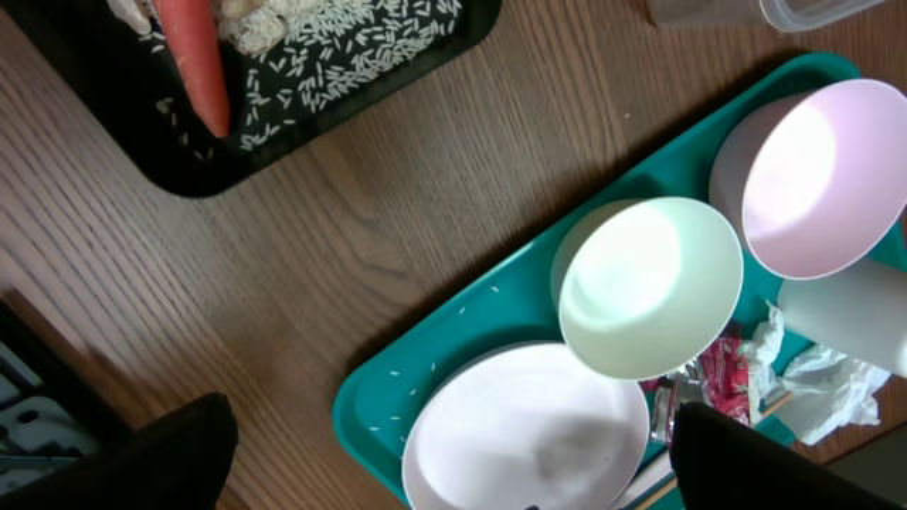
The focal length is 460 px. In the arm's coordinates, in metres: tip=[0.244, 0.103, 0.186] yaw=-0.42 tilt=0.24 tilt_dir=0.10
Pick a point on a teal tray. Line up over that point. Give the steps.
Teal tray: at (499, 313)
Where the gripper would land: (386, 205)
Gap right in the picture: about 0.072 m
Gap up in the picture: about -0.076 m
Picture right, in the arm's axes = (cos(yaw), sin(yaw)) = (cos(-0.42), sin(-0.42)) = (0.913, -0.408)
Picture up, in the arm's axes = (-sin(yaw), cos(yaw)) = (0.408, 0.913)
Move = gap right * picture right + gap up * picture up = 0.072 * (0.913, -0.408) + (-0.076) * (0.408, 0.913) = (0.035, -0.099) m
Target = tip + move = (0.244, 0.103) + (0.035, -0.099) = (0.279, 0.004) m
Distance to move = sqrt(0.035^2 + (-0.099)^2) = 0.105 m
Lined up to begin with (within 0.02 m)? 0.105 >= 0.02, so no
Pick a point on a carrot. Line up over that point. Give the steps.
Carrot: at (190, 26)
Where the gripper would land: (386, 205)
Gap right in the picture: about -0.086 m
Gap up in the picture: about 0.091 m
Picture right, in the arm's axes = (cos(yaw), sin(yaw)) = (cos(-0.42), sin(-0.42)) = (0.913, -0.408)
Picture up, in the arm's axes = (-sin(yaw), cos(yaw)) = (0.408, 0.913)
Move = gap right * picture right + gap up * picture up = -0.086 * (0.913, -0.408) + 0.091 * (0.408, 0.913) = (-0.041, 0.118) m
Target = tip + move = (0.244, 0.103) + (-0.041, 0.118) = (0.203, 0.221) m
Distance to move = sqrt((-0.041)^2 + 0.118^2) = 0.125 m
Lined up to begin with (within 0.02 m)? 0.125 >= 0.02, so no
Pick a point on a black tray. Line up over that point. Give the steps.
Black tray: at (121, 78)
Where the gripper would land: (386, 205)
Gap right in the picture: about -0.126 m
Gap up in the picture: about 0.070 m
Picture right, in the arm's axes = (cos(yaw), sin(yaw)) = (cos(-0.42), sin(-0.42)) = (0.913, -0.408)
Picture up, in the arm's axes = (-sin(yaw), cos(yaw)) = (0.408, 0.913)
Move = gap right * picture right + gap up * picture up = -0.126 * (0.913, -0.408) + 0.070 * (0.408, 0.913) = (-0.086, 0.115) m
Target = tip + move = (0.244, 0.103) + (-0.086, 0.115) = (0.158, 0.218) m
Distance to move = sqrt((-0.086)^2 + 0.115^2) = 0.144 m
Lined up to begin with (within 0.02 m)? 0.144 >= 0.02, so no
